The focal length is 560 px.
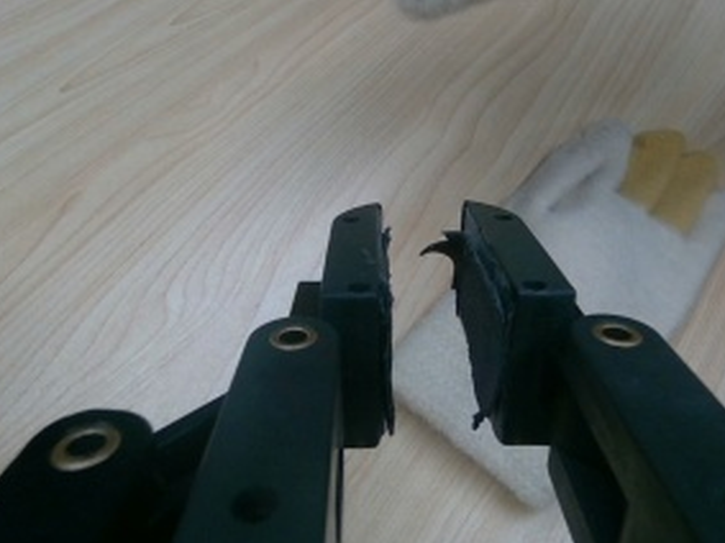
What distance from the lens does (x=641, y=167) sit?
0.832 ft

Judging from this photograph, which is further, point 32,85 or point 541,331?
point 32,85

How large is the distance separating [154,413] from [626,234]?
7.84 inches

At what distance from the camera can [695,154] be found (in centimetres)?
26.8

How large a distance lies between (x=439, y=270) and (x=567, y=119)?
0.125 metres

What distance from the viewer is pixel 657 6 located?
35.5cm

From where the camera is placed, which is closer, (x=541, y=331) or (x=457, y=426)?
(x=541, y=331)

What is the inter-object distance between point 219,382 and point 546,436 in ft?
0.497

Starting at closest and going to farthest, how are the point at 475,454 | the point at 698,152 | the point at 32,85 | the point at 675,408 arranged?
the point at 675,408, the point at 475,454, the point at 698,152, the point at 32,85

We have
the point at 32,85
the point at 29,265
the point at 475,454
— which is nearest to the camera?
the point at 475,454

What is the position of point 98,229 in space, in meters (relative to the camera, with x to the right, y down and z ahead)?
(-0.115, -0.019, 0.247)

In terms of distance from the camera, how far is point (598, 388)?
0.065 meters

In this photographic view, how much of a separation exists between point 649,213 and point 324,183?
0.148 meters

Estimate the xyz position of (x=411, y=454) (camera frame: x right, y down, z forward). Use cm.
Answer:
(1.7, 6.5, 19.8)

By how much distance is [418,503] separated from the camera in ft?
0.622

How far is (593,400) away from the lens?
66 mm

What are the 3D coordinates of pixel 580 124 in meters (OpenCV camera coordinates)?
(0.117, -0.079, 0.291)

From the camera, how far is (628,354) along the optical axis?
0.070 m

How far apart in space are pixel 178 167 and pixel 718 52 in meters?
0.326

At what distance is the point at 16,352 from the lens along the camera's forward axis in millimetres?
216

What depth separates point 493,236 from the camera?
0.313 ft

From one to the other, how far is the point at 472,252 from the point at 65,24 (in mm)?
328

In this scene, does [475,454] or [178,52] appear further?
[178,52]
